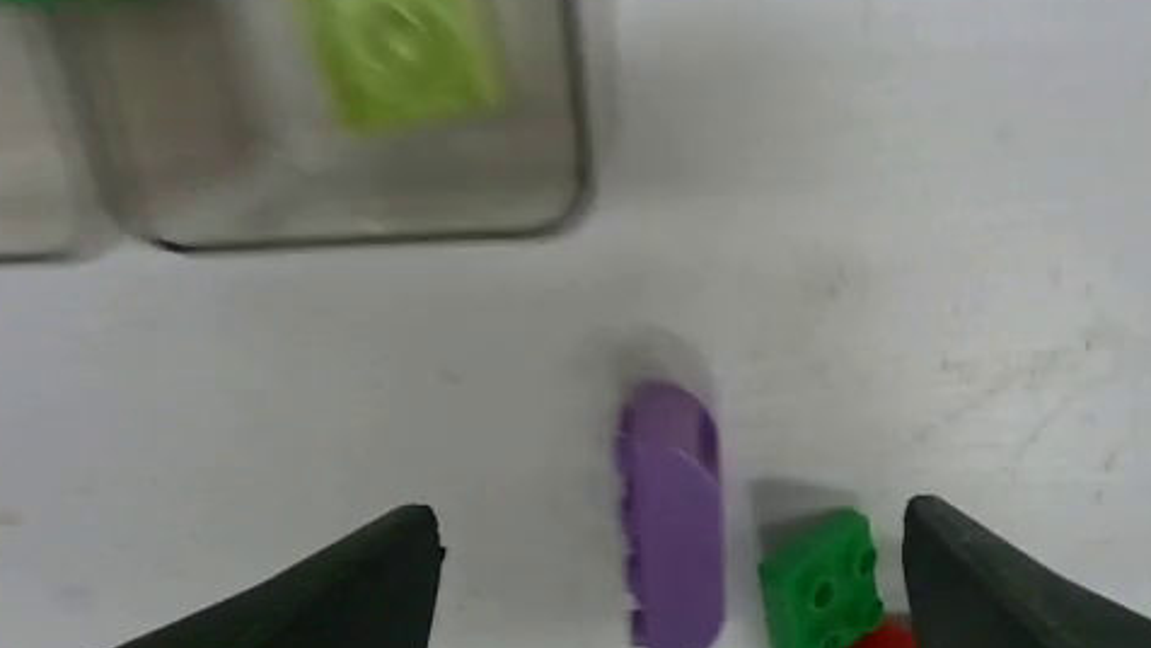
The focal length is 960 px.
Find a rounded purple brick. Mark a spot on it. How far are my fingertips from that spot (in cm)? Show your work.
Where the fingertips would meet: at (670, 520), depth ≈ 14.9 cm
Rounded purple brick: at (671, 564), depth ≈ 22.1 cm
Ahead = object depth - fingertip depth = 22.1 - 14.9 = 7.2 cm
Right of the fingertips ≈ -0.2 cm
Down from the fingertips ≈ 2.0 cm
Straight-line distance = sqrt(ahead^2 + right^2 + down^2) = sqrt(7.2^2 + (-0.2)^2 + 2.0^2) = 7.5 cm
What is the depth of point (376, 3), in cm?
18.3
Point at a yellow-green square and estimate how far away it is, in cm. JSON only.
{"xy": [397, 27], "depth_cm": 18.4}
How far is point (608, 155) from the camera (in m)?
0.22
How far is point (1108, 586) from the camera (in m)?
0.26
